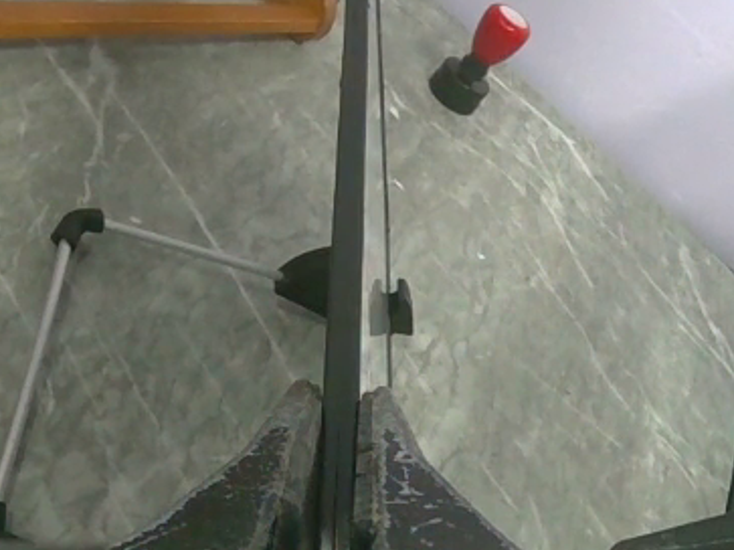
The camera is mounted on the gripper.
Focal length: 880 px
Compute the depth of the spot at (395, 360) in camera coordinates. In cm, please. Around 44.1 cm
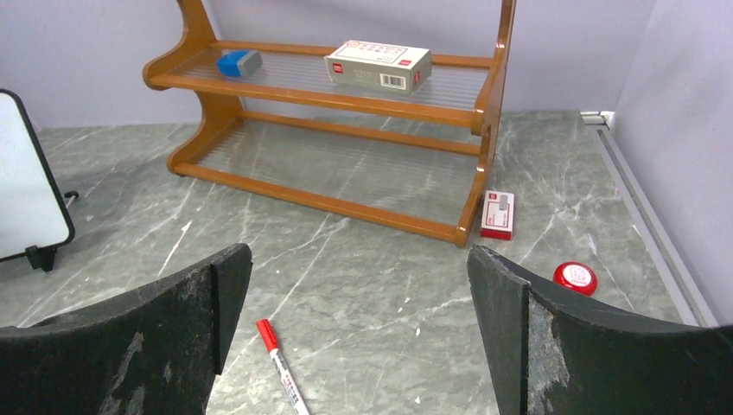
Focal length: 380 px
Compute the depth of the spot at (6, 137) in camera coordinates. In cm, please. Around 47.4 cm
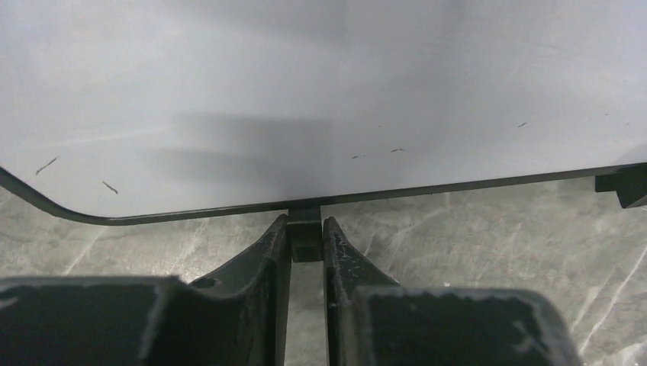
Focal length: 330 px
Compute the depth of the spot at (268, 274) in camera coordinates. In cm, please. Around 8.7 cm
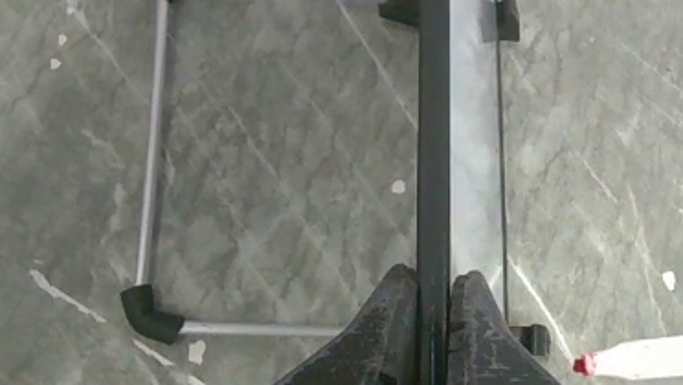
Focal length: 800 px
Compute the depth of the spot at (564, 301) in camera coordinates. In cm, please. Around 37.0 cm
